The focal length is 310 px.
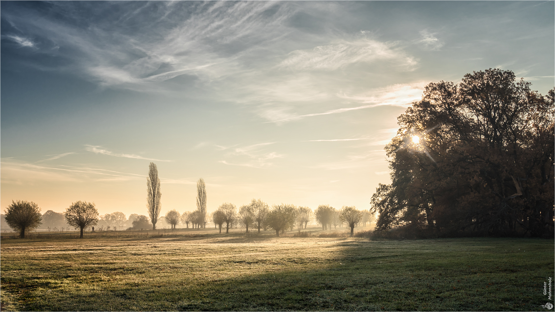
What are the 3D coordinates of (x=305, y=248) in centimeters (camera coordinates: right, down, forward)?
(274, 905, 3056)

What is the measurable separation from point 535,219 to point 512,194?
13.1 feet

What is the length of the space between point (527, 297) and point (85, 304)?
55.0 feet

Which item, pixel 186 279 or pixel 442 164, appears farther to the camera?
pixel 442 164

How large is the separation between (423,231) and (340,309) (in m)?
33.5

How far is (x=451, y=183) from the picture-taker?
126ft

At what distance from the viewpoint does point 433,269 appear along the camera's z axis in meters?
16.6

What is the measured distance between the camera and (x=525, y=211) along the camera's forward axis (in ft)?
115

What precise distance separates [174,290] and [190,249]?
62.4 ft

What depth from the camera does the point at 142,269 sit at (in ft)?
63.4

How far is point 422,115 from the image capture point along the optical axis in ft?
144

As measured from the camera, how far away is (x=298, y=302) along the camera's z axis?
1198cm

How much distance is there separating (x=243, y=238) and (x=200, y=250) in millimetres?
27826

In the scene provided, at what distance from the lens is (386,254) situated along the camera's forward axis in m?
23.0

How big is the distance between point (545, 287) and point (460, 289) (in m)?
3.12

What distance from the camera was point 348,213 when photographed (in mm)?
67750

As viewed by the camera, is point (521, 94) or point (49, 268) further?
point (521, 94)

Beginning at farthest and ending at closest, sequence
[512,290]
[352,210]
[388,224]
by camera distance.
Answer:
[352,210], [388,224], [512,290]

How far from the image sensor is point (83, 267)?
2069 centimetres

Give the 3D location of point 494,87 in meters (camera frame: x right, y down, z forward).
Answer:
(26.71, -8.44, 38.22)

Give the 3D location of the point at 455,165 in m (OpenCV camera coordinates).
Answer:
(21.50, 1.20, 37.56)

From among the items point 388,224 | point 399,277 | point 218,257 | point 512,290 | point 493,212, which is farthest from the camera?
point 388,224
